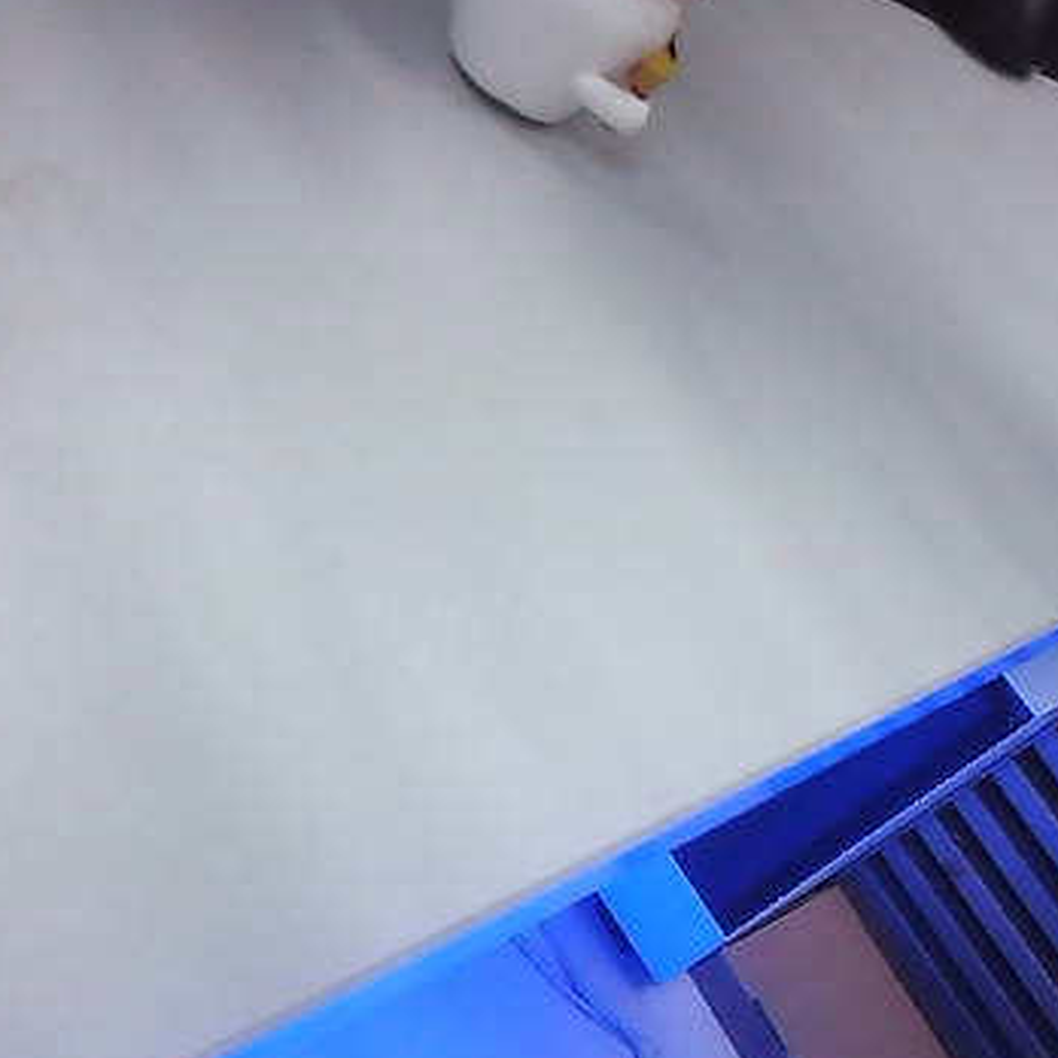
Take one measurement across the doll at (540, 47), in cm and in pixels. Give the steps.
Real size ≈ 4.9 cm
Endpoints: (451, 47), (673, 47)
Apparent size = 673 - 451 = 222 px
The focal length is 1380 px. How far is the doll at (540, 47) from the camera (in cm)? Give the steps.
Depth = focal length × real size / apparent size = 1380 × 4.9 / 222 = 30.5 cm
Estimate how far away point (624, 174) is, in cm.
33.9
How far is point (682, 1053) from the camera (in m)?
1.130
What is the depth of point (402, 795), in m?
0.208
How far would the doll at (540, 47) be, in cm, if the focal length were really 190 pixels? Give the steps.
Depth = focal length × real size / apparent size = 190 × 4.9 / 222 = 4.2 cm
